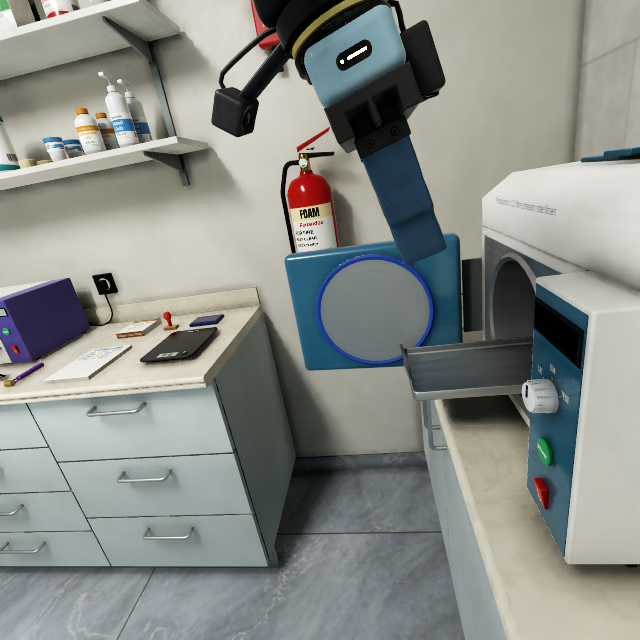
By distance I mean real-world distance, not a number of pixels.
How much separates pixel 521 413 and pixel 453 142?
0.94 m

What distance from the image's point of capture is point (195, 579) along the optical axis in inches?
52.28

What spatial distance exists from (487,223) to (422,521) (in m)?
1.22

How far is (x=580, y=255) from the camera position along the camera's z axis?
0.36 meters

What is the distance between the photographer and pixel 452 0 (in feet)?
3.43

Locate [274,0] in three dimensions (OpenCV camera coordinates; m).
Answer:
(-0.026, -0.181, 0.206)

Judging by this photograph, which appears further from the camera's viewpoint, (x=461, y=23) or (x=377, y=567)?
(x=377, y=567)

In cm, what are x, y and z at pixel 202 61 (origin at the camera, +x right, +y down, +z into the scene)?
(-37.7, -83.0, 117.1)

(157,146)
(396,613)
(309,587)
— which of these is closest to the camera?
(157,146)

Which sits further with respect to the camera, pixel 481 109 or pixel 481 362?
pixel 481 109

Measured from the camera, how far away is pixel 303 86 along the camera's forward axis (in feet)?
3.82

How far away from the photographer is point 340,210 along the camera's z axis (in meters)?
1.29

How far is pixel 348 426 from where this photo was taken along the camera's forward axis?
162.6 centimetres

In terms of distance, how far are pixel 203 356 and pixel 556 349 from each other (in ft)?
3.01

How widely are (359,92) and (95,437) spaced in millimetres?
1244

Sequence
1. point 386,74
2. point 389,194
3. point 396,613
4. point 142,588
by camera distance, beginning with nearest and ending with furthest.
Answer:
point 386,74 → point 389,194 → point 396,613 → point 142,588

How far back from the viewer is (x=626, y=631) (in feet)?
1.06

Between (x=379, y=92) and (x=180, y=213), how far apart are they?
4.334ft

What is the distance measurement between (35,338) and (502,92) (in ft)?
5.63

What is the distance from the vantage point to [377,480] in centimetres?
161.8

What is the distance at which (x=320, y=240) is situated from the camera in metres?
1.17

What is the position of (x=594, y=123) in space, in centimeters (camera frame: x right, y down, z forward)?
(77.7, -55.7, 103.3)
